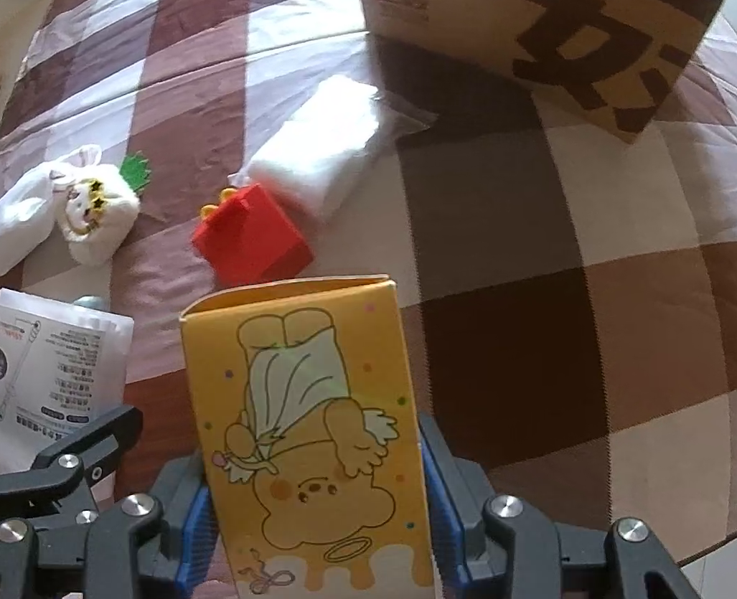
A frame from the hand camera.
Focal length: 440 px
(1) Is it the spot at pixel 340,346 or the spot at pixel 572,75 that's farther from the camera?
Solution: the spot at pixel 572,75
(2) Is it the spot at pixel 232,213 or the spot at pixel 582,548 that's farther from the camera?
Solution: the spot at pixel 232,213
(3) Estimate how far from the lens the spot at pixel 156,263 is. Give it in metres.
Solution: 0.272 m
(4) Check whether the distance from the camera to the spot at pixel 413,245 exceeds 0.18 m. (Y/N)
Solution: Y
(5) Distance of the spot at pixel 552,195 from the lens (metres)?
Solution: 0.255 m
